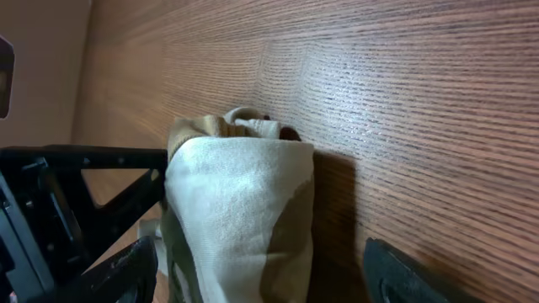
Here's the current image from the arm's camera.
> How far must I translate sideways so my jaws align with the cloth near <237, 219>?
0.5 inches left
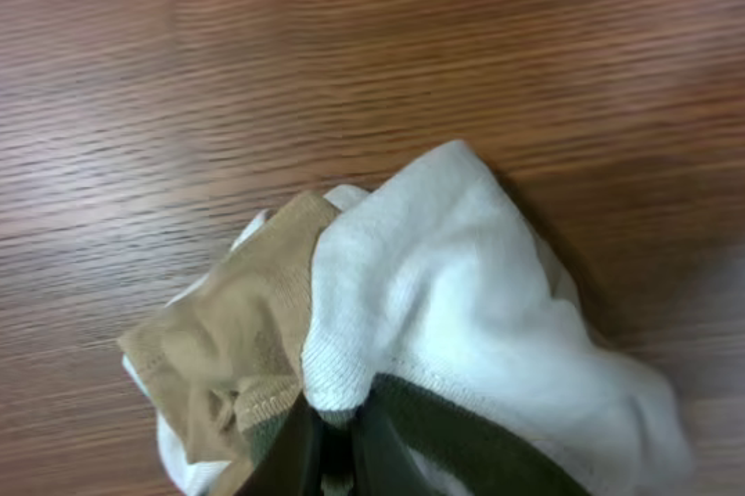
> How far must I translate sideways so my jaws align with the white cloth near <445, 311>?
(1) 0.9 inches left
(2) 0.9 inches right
2
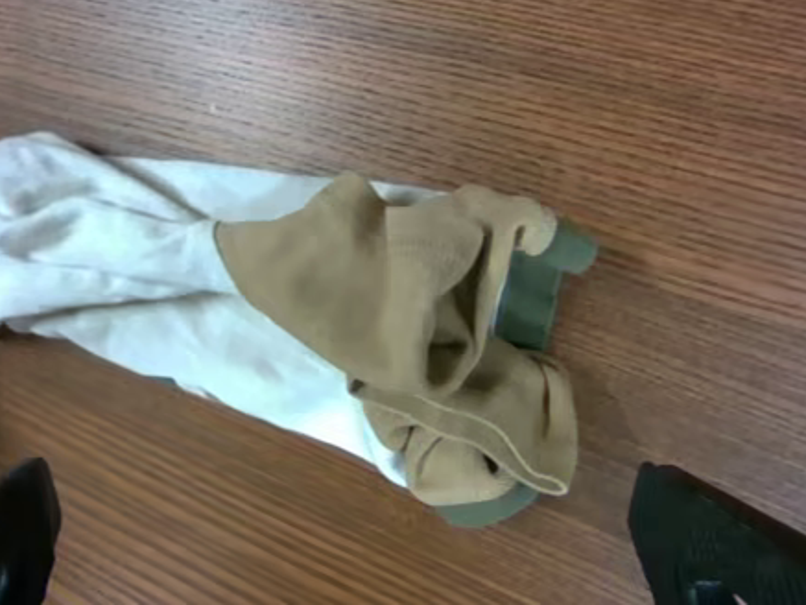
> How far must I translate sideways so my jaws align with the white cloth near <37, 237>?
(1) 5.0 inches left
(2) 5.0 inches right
1
